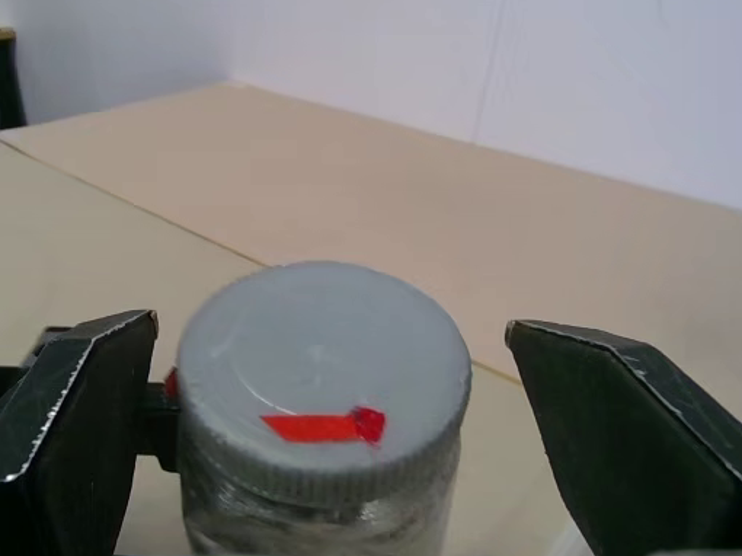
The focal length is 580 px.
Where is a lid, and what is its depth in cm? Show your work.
Pixel: (323, 364)
Edges: (179, 384), (469, 384)
Span in pixels = 469 - 179 = 290 px
True span ≈ 4.3 cm
Distance from the camera = focal length · true span / span in pixels = 580 · 4.3 / 290 = 8.6 cm
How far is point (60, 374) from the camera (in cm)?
6.9
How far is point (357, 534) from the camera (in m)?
0.07
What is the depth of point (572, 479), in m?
0.08
